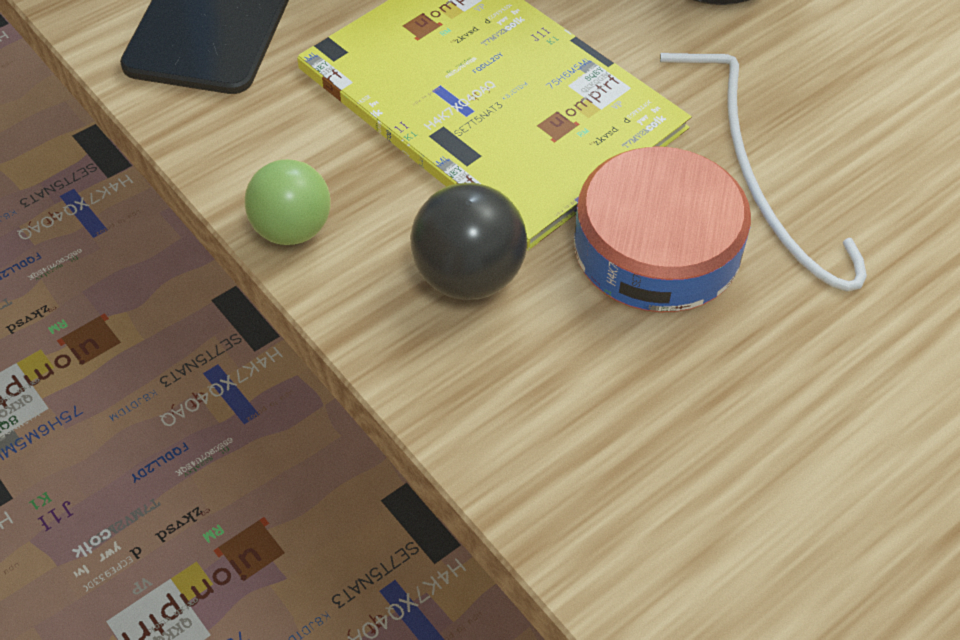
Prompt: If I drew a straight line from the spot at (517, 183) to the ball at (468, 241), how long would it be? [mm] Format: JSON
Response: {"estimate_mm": 87}

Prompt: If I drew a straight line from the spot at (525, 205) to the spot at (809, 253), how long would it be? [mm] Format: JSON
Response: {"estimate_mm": 147}

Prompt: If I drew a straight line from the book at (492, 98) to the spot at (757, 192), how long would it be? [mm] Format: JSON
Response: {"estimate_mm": 152}

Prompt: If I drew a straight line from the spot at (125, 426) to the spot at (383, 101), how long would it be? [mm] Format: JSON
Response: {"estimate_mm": 849}

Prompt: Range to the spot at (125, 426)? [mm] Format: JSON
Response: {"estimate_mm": 1460}

